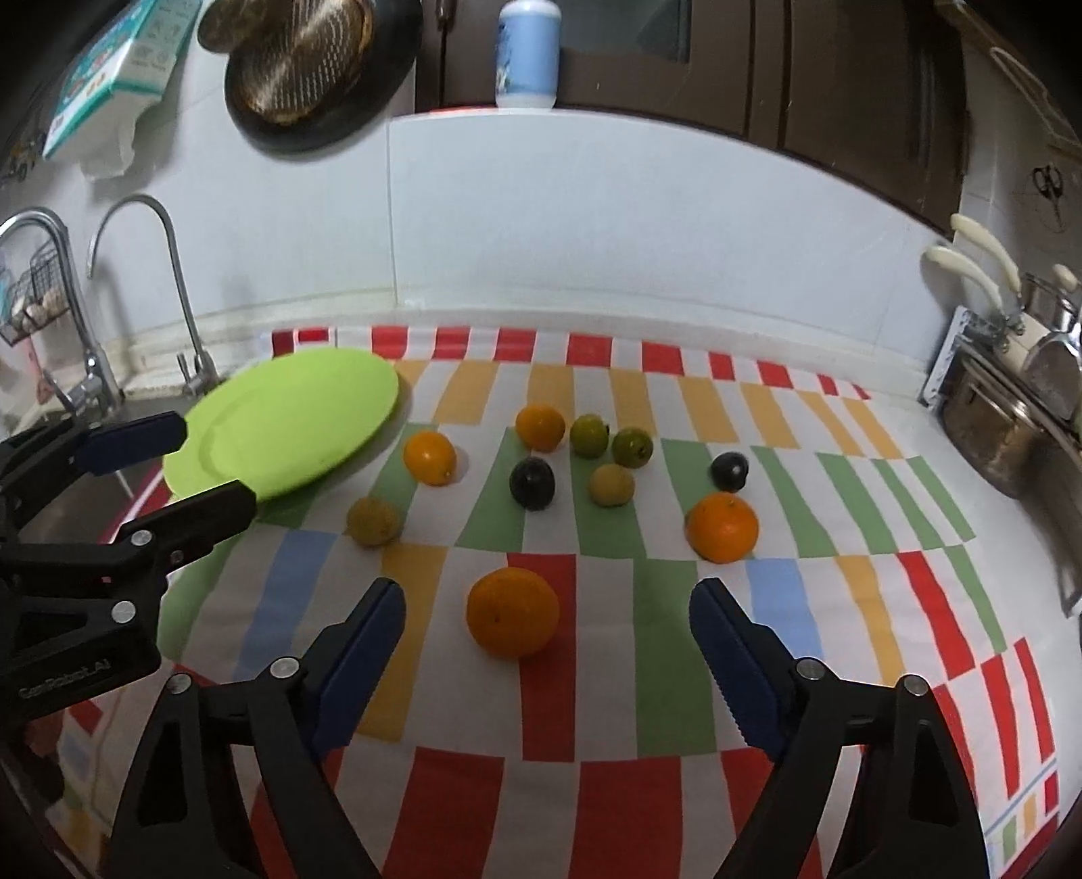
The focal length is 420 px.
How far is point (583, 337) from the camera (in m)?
0.410
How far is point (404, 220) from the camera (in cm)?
34.6
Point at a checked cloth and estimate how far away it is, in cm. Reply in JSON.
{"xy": [596, 777], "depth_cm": 13.4}
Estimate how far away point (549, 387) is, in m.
0.363
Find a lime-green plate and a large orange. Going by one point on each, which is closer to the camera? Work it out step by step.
Lime-green plate: pixel (284, 422), depth: about 30.1 cm
Large orange: pixel (513, 612), depth: about 16.3 cm
Depths: 16.3 < 30.1
Closer: large orange
